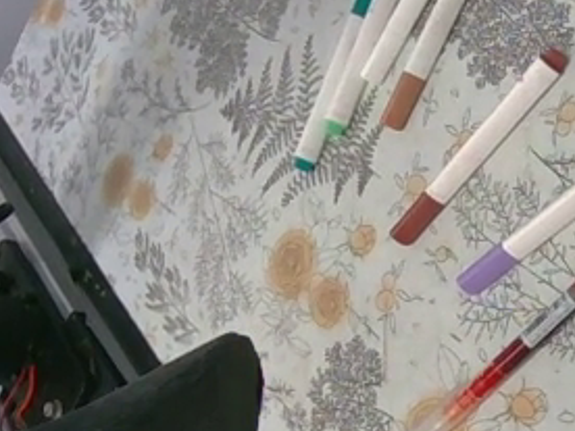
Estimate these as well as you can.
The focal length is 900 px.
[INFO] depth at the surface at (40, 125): 816 mm
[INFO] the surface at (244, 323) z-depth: 546 mm
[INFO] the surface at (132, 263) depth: 658 mm
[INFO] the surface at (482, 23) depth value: 453 mm
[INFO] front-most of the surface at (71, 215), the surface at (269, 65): the surface at (269, 65)
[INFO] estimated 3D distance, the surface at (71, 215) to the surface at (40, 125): 113 mm
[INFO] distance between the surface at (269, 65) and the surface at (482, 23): 171 mm
